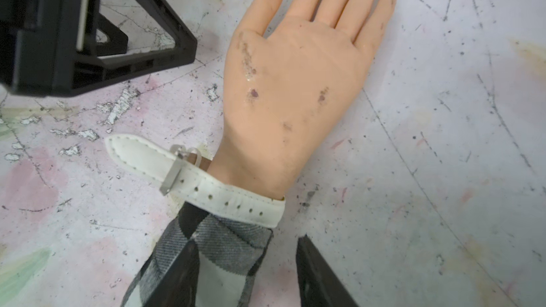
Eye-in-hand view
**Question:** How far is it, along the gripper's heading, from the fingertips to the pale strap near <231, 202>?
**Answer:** Around 0.013 m

